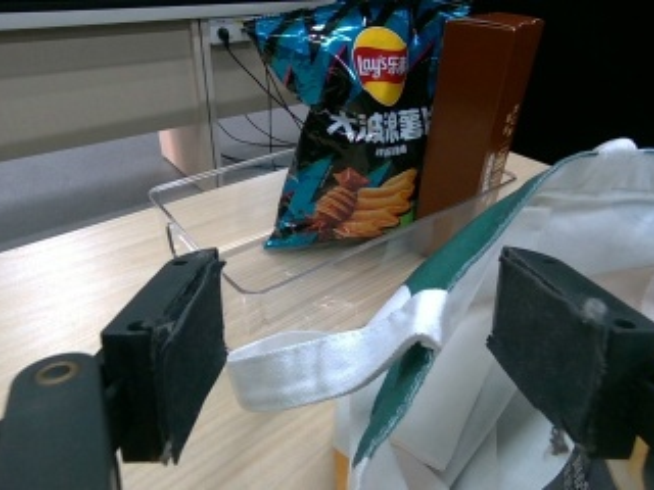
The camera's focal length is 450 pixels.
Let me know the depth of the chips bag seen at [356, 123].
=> Roughly 32.5 centimeters.
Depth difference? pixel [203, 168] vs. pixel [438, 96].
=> Just about 142.8 centimeters.
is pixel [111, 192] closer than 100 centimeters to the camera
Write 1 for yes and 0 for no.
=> 0
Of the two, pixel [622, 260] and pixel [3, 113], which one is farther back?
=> That would be pixel [3, 113].
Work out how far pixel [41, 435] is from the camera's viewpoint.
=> About 5.1 centimeters from the camera.
